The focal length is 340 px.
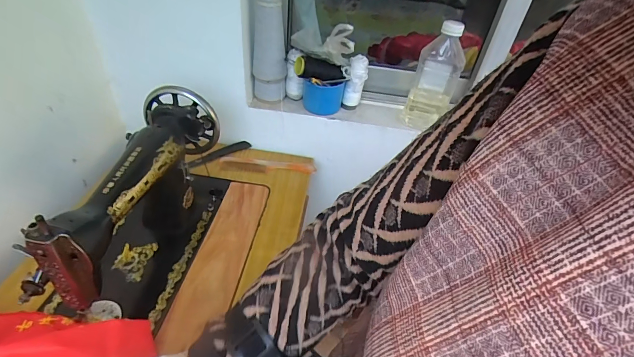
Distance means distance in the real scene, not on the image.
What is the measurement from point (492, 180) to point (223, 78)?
67.7 cm

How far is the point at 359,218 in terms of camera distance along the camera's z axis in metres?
0.293

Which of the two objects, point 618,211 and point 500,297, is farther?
point 500,297

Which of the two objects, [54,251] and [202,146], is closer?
[54,251]

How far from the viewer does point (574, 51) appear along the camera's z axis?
0.533 ft

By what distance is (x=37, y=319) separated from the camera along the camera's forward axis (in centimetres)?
47.0

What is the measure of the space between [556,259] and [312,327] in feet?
0.724

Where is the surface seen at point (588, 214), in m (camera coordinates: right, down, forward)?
(0.112, 0.015, 0.141)

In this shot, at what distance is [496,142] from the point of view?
0.176 m

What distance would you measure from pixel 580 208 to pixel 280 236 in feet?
1.808

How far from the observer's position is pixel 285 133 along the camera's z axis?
825 mm

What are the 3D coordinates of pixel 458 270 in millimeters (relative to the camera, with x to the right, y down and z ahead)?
(78, 51, 187)

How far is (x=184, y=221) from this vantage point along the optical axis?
0.656 metres

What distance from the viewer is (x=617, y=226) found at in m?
0.129

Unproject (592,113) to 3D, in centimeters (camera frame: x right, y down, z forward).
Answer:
(12.5, -2.9, 15.5)

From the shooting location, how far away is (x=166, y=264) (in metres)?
0.640

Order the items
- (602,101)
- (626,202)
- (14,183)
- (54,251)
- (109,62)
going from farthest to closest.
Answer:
(109,62), (14,183), (54,251), (602,101), (626,202)

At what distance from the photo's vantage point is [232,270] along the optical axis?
59.7 cm

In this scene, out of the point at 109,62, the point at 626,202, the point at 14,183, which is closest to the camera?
the point at 626,202

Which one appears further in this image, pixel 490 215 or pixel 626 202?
pixel 490 215

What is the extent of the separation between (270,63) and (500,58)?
501mm

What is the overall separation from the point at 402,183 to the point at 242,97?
610 mm

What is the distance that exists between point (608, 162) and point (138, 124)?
35.79 inches
